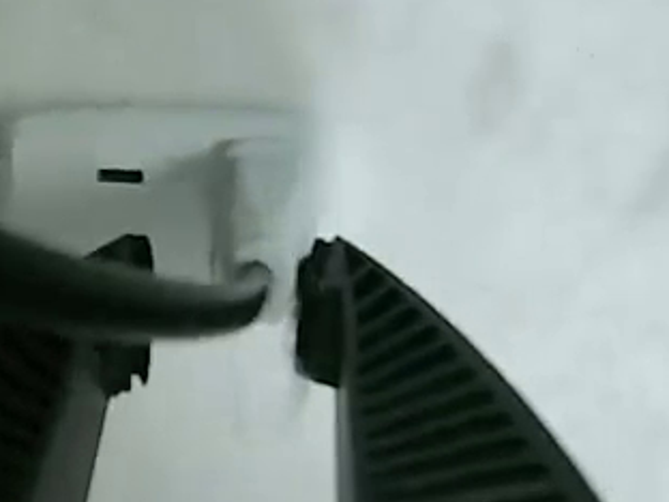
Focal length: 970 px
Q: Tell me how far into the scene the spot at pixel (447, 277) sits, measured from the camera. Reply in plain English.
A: It's about 0.162 m away.
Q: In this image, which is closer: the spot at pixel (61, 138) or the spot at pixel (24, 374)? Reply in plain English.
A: Pretty sure it's the spot at pixel (24, 374).
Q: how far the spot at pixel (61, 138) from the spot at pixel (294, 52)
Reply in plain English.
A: Estimated: 0.039 m.
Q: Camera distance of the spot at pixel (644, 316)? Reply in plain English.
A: The depth is 0.165 m.
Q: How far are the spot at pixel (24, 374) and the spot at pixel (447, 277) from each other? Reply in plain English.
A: Roughly 0.078 m in a straight line.
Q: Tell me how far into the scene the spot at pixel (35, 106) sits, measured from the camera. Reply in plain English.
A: That's 0.151 m.
